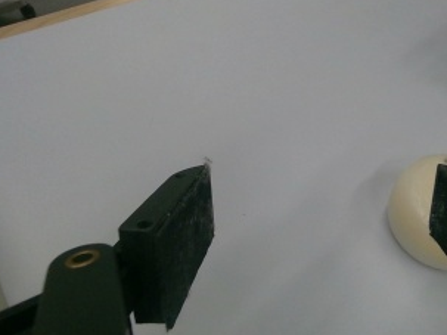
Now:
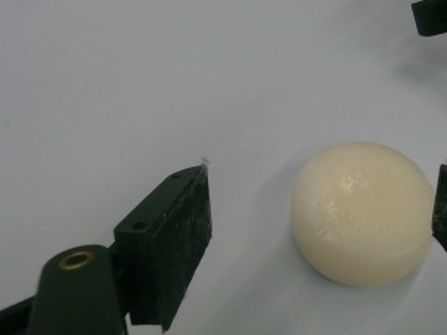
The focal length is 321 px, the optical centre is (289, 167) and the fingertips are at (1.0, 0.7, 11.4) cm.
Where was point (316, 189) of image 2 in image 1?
[414, 192]
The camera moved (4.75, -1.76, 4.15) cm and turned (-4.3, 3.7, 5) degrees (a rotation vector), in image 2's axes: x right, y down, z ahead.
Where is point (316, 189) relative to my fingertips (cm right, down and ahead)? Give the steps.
In image 1: (414, 192)
Lens distortion: small
Corrected for the turn = (414, 192) rotated by (4.3, -3.7, -5) degrees = (391, 158)
Shift in x = 391 - 316 = 75 px
Pixels from centre = 391 - 289 = 102 px
Depth = (focal length * move right - pixels from centre * move ahead) / shift = (321 * 4.75 - 102 * 4.15) / 75 = (1524.75 - 423.3) / 75 = 1101.45 / 75 = 14.7 cm
Right of the camera = (x - centre x) * depth / focal length = (316 - 289) * 14.7 / 321 = 1.2 cm
Down from the camera = (y - centre y) * depth / focal length = (189 - 167) * 14.7 / 321 = 1.0 cm
Offset = (right, down, depth) - fingertips = (1.2, 1.0, 14.7) - (1.0, 0.7, 11.4) = (0.2, 0.3, 3.3) cm
Between the fingers? no
